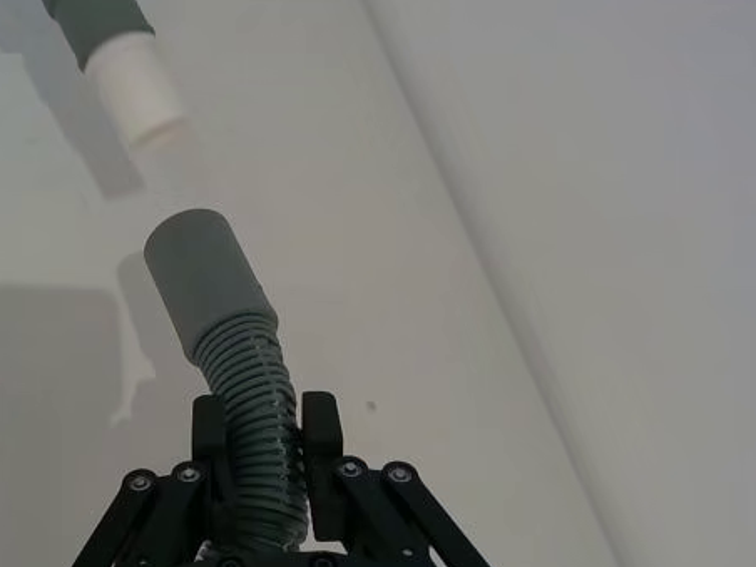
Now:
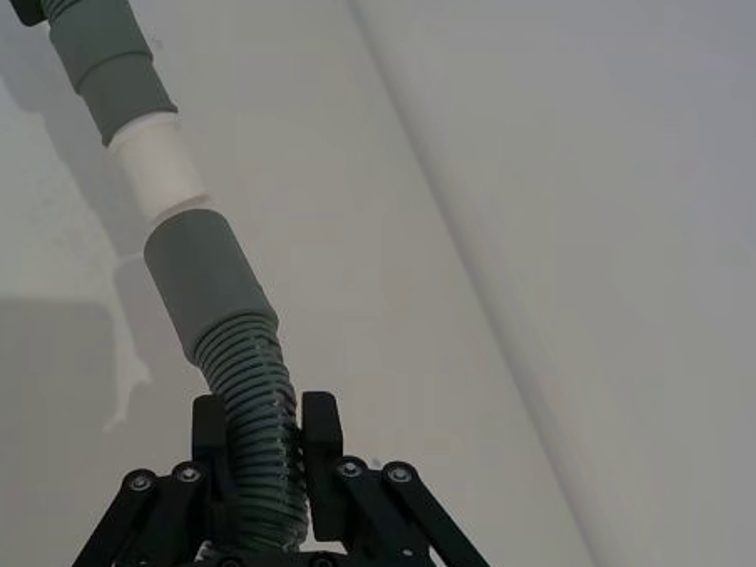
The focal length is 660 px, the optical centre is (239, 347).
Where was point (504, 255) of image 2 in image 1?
[493, 176]
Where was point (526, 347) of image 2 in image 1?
[518, 266]
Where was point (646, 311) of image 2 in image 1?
[638, 225]
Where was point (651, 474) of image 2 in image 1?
[646, 388]
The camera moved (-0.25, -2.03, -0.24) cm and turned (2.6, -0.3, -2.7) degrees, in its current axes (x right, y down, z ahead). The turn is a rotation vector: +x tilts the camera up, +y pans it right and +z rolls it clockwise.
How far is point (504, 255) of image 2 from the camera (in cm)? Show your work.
Same point in image 1: (493, 176)
Lens distortion: small
Corrected for the turn = (493, 176) rotated by (-2.6, 0.3, 2.7) degrees = (501, 219)
Parallax in y = 219 - 255 = -36 px
Pixels from centre = 219 - 347 = -128 px
Depth = (focal length × move down - pixels from centre × move ahead) / parallax = (660 × (-2.03) - (-128) × (-0.24)) / (-36) = (-1339.8 - 30.72) / (-36) = -1370.52 / (-36) = 38.1 cm
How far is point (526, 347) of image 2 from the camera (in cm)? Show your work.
Same point in image 1: (518, 266)
Lens distortion: small
Corrected for the turn = (518, 266) rotated by (-2.6, 0.3, 2.7) degrees = (524, 309)
Parallax in y = 309 - 347 = -38 px
Pixels from centre = 309 - 347 = -38 px
Depth = (focal length × move down - pixels from centre × move ahead) / parallax = (660 × (-2.03) - (-38) × (-0.24)) / (-38) = (-1339.8 - 9.12) / (-38) = -1348.92 / (-38) = 35.5 cm
